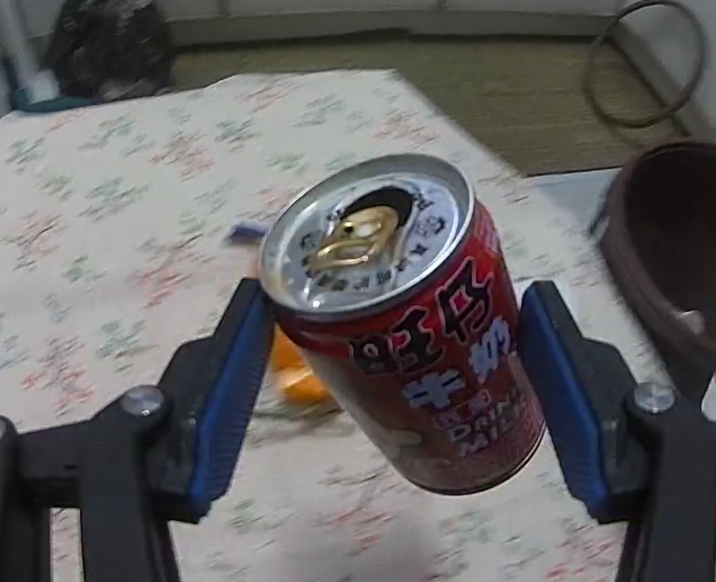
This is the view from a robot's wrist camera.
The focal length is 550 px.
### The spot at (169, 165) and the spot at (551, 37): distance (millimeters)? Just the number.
907

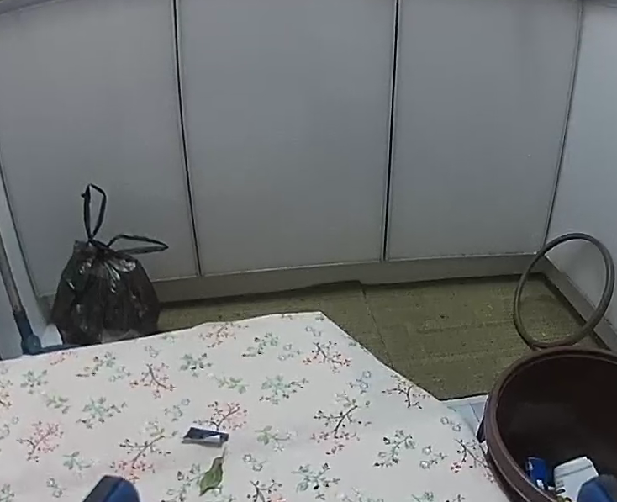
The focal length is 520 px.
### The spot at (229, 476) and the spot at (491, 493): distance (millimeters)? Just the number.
235

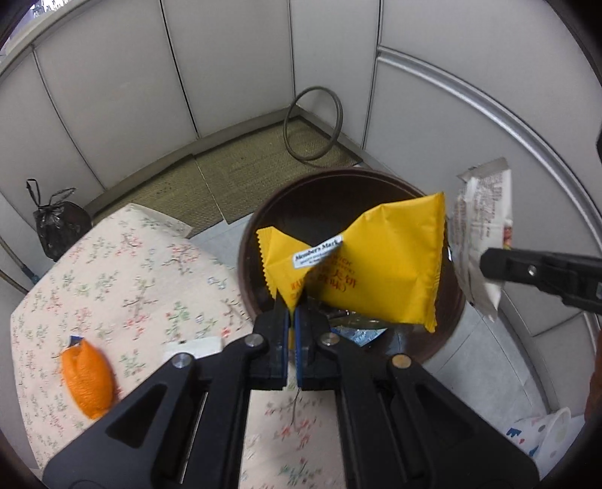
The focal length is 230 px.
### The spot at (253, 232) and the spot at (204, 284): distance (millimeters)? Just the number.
80

